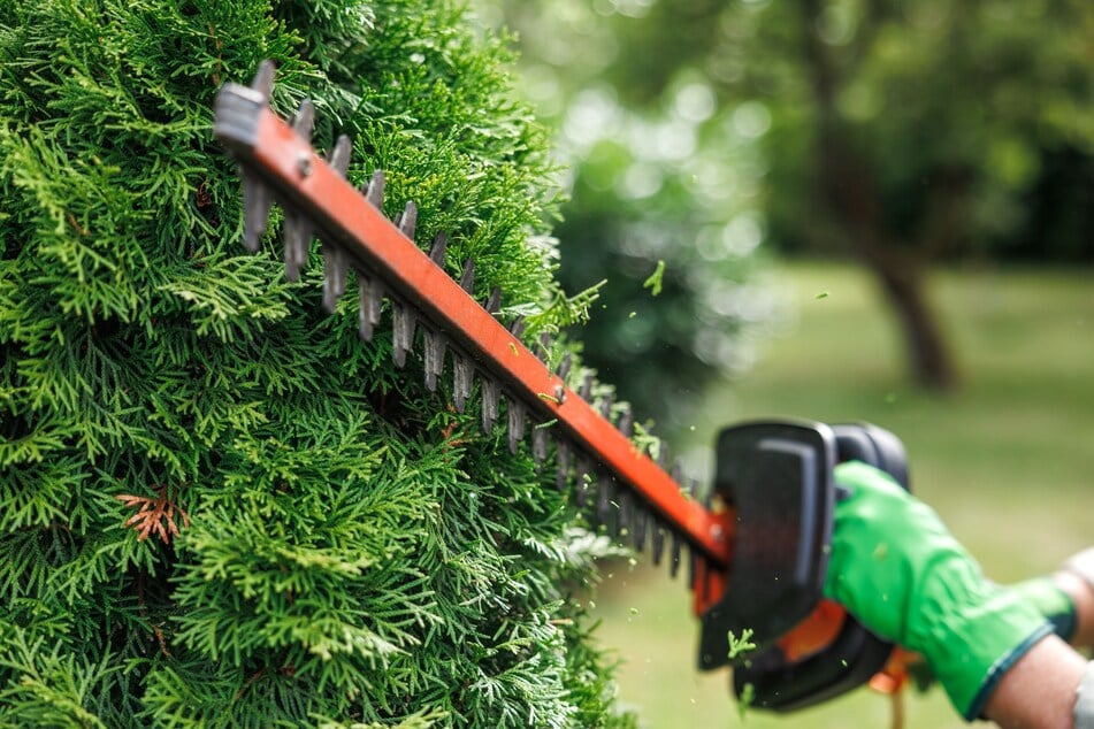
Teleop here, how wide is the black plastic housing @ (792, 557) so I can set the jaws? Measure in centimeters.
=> around 14.5 cm
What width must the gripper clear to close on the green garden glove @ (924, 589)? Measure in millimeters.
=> around 89 mm
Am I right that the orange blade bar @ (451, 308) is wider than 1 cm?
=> yep
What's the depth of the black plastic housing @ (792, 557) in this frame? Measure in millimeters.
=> around 1213 mm
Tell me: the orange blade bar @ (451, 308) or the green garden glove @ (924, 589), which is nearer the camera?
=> the orange blade bar
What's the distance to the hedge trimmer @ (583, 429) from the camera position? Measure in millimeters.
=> around 1058 mm
